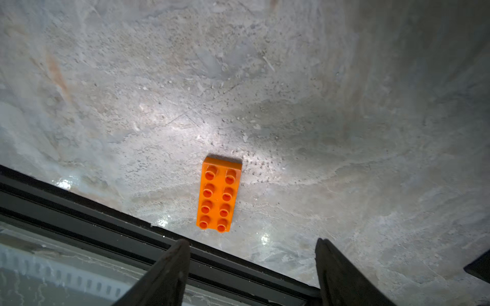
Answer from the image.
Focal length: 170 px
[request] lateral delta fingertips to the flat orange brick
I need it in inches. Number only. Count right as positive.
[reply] -1.1
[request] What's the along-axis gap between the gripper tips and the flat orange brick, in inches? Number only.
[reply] 2.1
